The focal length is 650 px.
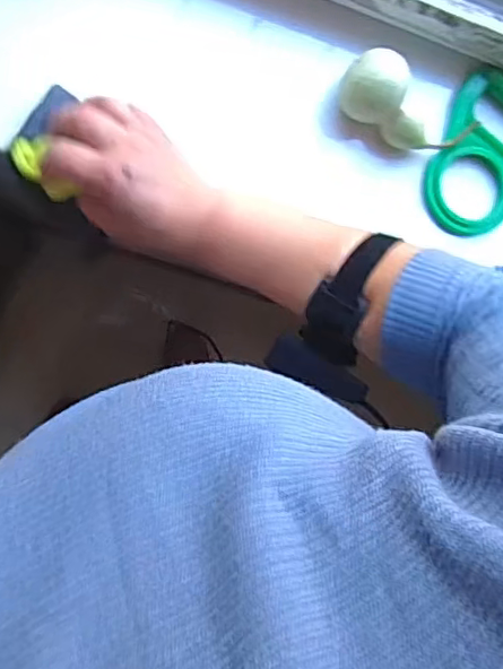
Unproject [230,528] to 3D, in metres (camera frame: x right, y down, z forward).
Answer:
(-0.008, 0.062, 0.220)

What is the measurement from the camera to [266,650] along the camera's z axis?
18.4 centimetres

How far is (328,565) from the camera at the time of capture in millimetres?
204

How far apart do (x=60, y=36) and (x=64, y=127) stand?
0.903 ft

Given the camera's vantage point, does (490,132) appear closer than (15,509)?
No

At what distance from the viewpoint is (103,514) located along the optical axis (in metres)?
0.240

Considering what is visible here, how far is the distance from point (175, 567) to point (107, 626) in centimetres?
2.7

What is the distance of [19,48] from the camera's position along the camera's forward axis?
0.626 m

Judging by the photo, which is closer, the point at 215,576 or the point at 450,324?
the point at 215,576

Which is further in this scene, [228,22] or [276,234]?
[228,22]

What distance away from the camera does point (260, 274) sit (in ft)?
1.473

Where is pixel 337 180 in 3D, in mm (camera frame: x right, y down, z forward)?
(99, -183, 756)

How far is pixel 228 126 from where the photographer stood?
76.5cm

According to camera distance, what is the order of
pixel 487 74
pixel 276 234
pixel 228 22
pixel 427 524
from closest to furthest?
pixel 427 524 < pixel 276 234 < pixel 487 74 < pixel 228 22

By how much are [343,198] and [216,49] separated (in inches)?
8.94

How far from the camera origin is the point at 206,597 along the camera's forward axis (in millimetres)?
206

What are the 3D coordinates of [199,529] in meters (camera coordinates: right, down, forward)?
(-0.018, 0.065, 0.226)

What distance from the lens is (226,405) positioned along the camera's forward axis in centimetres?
27.1

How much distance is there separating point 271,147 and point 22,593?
63.2 cm

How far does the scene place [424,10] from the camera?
21.23 inches

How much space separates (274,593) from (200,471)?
5.9 centimetres

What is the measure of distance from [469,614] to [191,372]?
15.9 cm

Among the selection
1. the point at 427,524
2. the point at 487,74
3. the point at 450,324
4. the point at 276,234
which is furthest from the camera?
the point at 487,74
